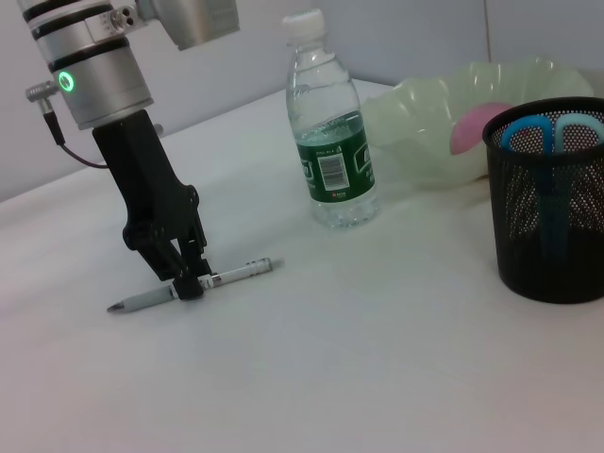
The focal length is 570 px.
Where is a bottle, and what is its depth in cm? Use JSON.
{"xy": [324, 106], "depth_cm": 45.3}
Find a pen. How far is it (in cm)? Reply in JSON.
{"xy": [164, 294], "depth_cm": 46.8}
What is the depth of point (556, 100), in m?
0.368
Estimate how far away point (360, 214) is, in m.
0.498
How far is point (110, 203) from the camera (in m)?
0.697
